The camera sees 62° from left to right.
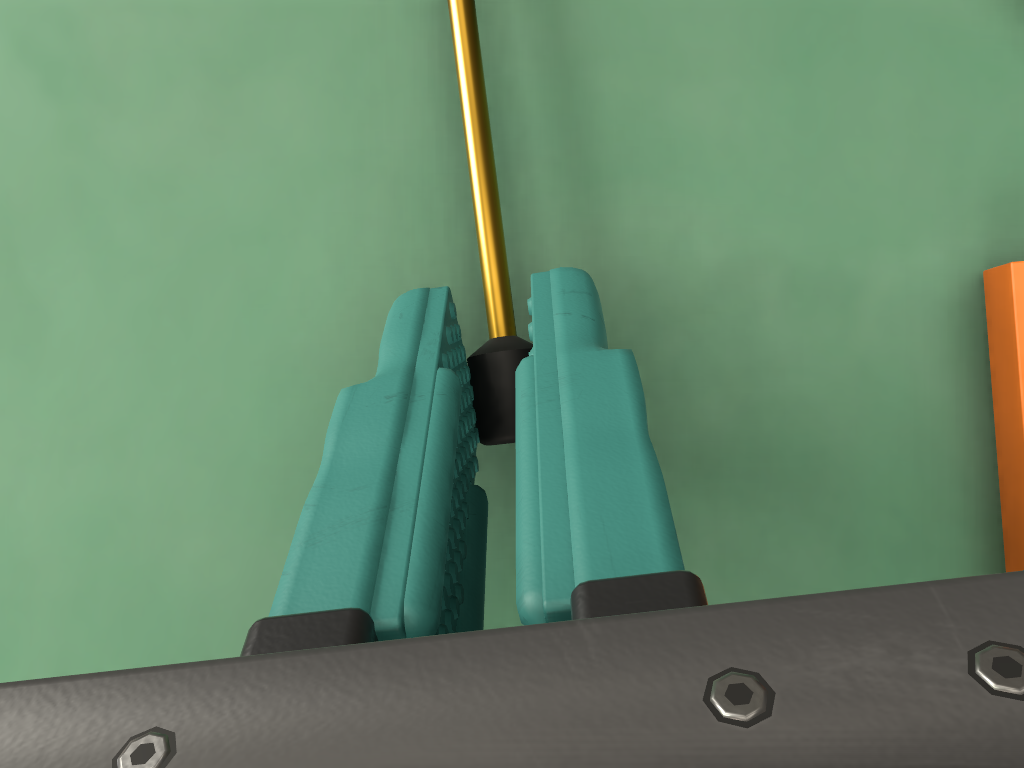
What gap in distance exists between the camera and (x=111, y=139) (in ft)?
0.581

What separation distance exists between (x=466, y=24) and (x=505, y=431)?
0.245 feet

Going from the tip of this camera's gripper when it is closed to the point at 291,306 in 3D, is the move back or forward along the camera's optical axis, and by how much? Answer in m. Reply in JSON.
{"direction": "forward", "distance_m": 0.020}

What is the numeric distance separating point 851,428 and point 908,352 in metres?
0.018

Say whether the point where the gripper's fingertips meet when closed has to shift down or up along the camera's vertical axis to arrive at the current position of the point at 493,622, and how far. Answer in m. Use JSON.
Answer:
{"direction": "down", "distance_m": 0.053}

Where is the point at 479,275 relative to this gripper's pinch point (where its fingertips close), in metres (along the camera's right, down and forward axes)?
(-0.005, -0.015, 0.016)

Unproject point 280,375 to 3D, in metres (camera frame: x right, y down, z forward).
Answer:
(-0.047, -0.002, 0.173)

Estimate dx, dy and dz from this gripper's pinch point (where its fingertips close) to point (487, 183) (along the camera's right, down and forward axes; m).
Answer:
(-0.003, -0.030, 0.001)

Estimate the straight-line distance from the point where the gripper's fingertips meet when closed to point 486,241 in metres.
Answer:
0.019

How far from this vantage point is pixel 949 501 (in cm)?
16.0

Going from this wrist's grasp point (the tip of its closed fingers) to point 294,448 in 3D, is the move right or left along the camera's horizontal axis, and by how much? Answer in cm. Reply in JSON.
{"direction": "left", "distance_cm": 4.2}

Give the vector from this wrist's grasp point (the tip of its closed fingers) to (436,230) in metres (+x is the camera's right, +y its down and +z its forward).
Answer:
(-0.013, -0.024, 0.017)

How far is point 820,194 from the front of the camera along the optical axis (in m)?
0.163

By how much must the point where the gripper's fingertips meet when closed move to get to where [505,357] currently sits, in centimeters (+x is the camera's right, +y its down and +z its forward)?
(0.0, 0.2, -0.5)

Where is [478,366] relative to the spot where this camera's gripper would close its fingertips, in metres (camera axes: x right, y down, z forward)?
(-0.004, 0.003, -0.003)

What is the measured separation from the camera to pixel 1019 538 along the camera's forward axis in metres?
0.152

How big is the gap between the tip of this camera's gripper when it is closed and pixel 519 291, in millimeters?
19

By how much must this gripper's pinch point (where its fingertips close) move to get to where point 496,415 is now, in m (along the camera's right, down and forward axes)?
(-0.001, 0.012, -0.005)

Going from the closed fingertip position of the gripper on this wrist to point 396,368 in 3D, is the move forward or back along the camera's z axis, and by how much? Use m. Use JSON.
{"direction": "back", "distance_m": 0.029}
